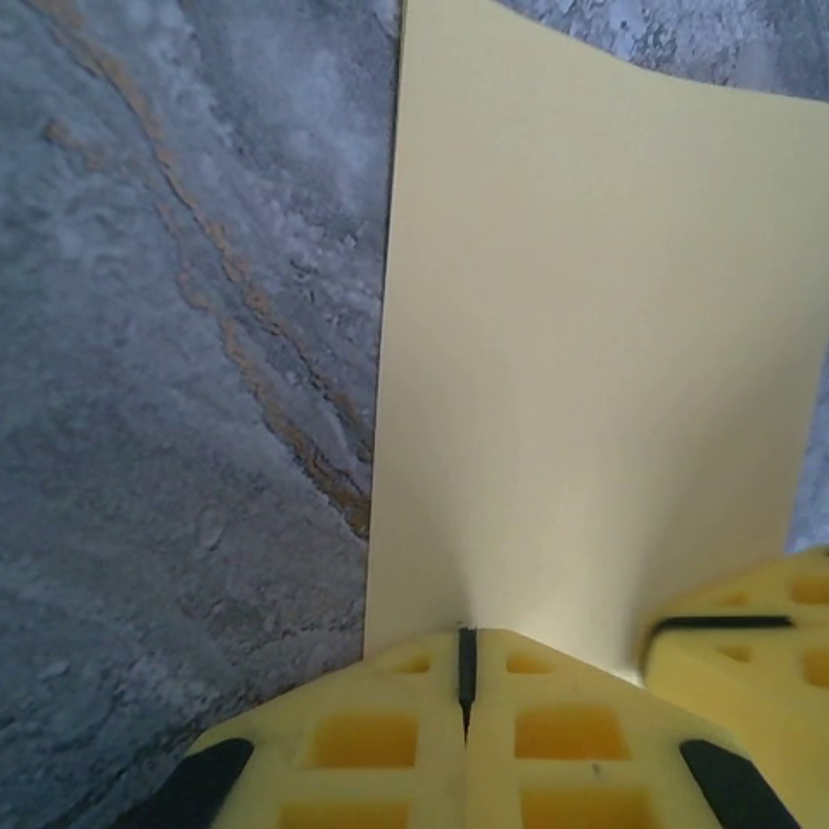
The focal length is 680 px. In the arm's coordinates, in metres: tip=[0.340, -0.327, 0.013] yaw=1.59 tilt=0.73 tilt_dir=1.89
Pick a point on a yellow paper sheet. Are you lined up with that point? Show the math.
Yellow paper sheet: pixel (620, 237)
Spot straight below the gripper: (456, 665)
Offset right in the picture ≈ 0.029 m
Offset up in the picture ≈ 0.057 m
Picture right, in the arm's axes = (cos(yaw), sin(yaw)) = (cos(1.59), sin(1.59)) = (-0.019, 1.000)
Picture up, in the arm's axes = (-sin(yaw), cos(yaw)) = (-1.000, -0.019)
Move = offset right * picture right + offset up * picture up = 0.029 * (-0.019, 1.000) + 0.057 * (-1.000, -0.019) = (-0.058, 0.028) m
Target = tip + move = (0.340, -0.327) + (-0.058, 0.028) = (0.282, -0.299) m
Distance to move = sqrt((-0.058)^2 + 0.028^2) = 0.064 m
Lined up (within 0.02 m)? 0.064 >= 0.02, so no
